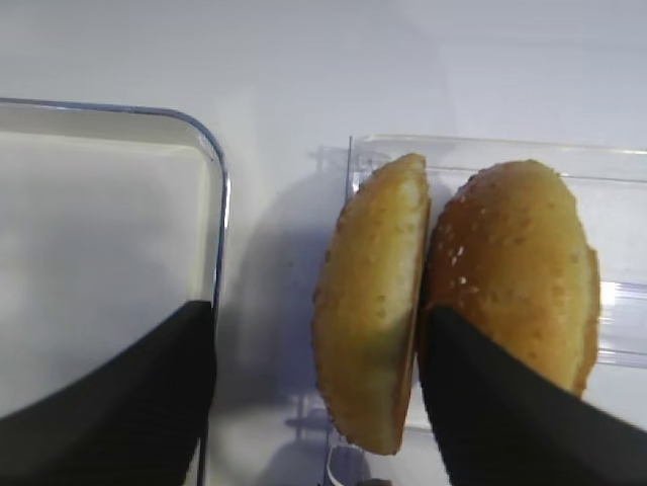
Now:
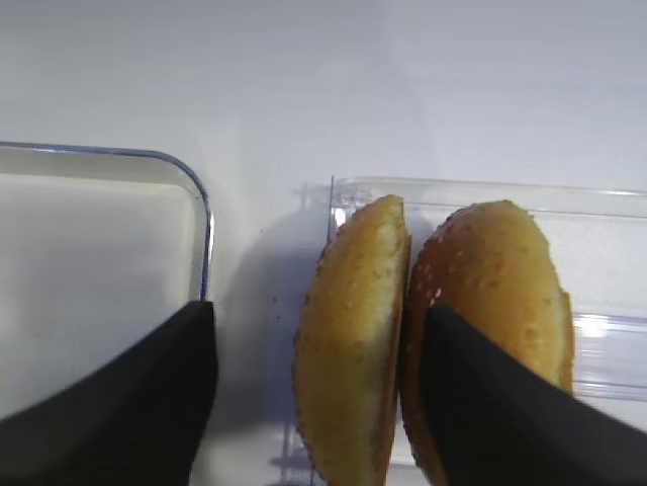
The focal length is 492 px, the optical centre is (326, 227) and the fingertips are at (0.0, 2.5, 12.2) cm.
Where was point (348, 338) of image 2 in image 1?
[369, 293]
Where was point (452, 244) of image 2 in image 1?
[475, 202]
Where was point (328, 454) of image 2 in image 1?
[347, 408]
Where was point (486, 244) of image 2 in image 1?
[511, 201]
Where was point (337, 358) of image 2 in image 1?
[358, 313]
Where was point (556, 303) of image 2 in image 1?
[583, 260]
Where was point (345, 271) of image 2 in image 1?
[366, 227]
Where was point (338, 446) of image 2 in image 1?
[357, 397]
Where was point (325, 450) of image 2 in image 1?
[344, 403]
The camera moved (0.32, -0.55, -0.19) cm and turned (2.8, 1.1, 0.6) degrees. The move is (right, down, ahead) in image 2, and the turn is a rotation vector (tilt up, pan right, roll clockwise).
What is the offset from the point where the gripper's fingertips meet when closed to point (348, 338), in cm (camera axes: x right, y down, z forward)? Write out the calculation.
Match in image 1: (369, 293)
Lens distortion: small
With the camera's turn undone = (369, 293) rotated by (-2.8, -1.1, -0.6) degrees = (361, 317)
Parallax in y = 317 - 338 = -21 px
Pixels from centre = 317 - 227 = 90 px
Depth = (focal length × move down - pixels from centre × move ahead) / parallax = (492 × (-0.55) - 90 × (-0.19)) / (-21) = (-270.6 - (-17.1)) / (-21) = -253.5 / (-21) = 12.1 cm
Right of the camera = (x - centre x) × depth / focal length = (348 - 326) × 12.1 / 492 = 0.5 cm
Down from the camera = (y - centre y) × depth / focal length = (338 - 227) × 12.1 / 492 = 2.7 cm
Offset = (right, down, depth) - fingertips = (0.5, 2.7, 12.1) - (0.0, 2.5, 12.2) = (0.5, 0.2, -0.1) cm
Would closing now pinch that exact spot? yes
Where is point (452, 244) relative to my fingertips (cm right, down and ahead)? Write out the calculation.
Match in image 1: (475, 202)
Lens distortion: small
With the camera's turn undone = (475, 202) rotated by (-2.8, -1.1, -0.6) degrees = (464, 225)
Parallax in y = 225 - 244 = -19 px
Pixels from centre = 225 - 227 = -2 px
Depth = (focal length × move down - pixels from centre × move ahead) / parallax = (492 × (-0.55) - (-2) × (-0.19)) / (-19) = (-270.6 - 0.38) / (-19) = -270.98 / (-19) = 14.3 cm
Right of the camera = (x - centre x) × depth / focal length = (452 - 326) × 14.3 / 492 = 3.7 cm
Down from the camera = (y - centre y) × depth / focal length = (244 - 227) × 14.3 / 492 = 0.5 cm
Offset = (right, down, depth) - fingertips = (3.7, 0.5, 14.3) - (0.0, 2.5, 12.2) = (3.7, -2.0, 2.1) cm
Would closing now pinch that exact spot? no
